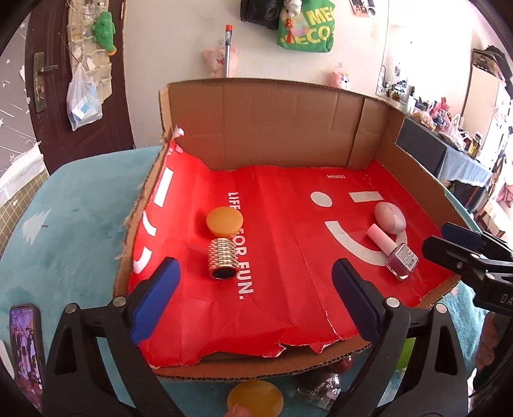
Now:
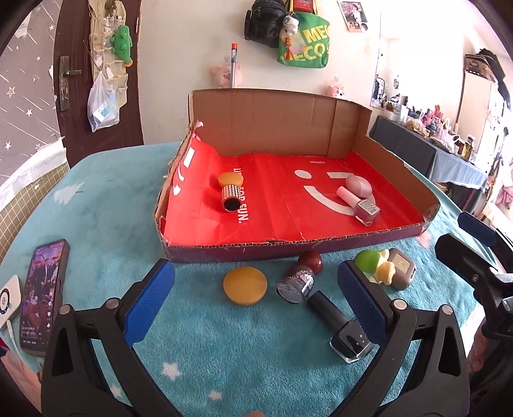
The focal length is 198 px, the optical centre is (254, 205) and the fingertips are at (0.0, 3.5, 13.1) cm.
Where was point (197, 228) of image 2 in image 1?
[179, 320]
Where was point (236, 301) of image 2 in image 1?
out of view
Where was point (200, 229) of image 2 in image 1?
[184, 321]
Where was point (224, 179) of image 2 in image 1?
[215, 221]
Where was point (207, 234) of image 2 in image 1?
[194, 327]
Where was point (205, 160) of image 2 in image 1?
[188, 187]
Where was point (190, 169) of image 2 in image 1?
[165, 209]
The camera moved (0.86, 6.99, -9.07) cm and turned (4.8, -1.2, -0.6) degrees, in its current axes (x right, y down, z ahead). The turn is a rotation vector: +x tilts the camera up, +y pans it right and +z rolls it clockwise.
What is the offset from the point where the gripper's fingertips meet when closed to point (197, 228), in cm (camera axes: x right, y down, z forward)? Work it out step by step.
Same point in image 1: (179, 320)
Lens distortion: too large to triangulate
Depth by eye ≈ 20.6 cm
Right of the camera ≈ -6.1 cm
Down from the camera ≈ 2.6 cm
Offset = (right, down, depth) - fingertips = (-6.1, 2.6, 20.6) - (0.0, 3.5, 13.1) = (-6.1, -0.9, 7.5) cm
Would the fingertips close on that exact spot? no
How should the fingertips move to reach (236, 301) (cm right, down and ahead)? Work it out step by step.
Same point in image 1: out of view, so can't triangulate
Depth by eye ≈ 14.8 cm
Right of the camera ≈ -1.5 cm
Down from the camera ≈ 7.8 cm
Offset = (right, down, depth) - fingertips = (-1.5, 7.8, 14.8) - (0.0, 3.5, 13.1) = (-1.5, 4.3, 1.7) cm
Would the fingertips close on that exact spot? no
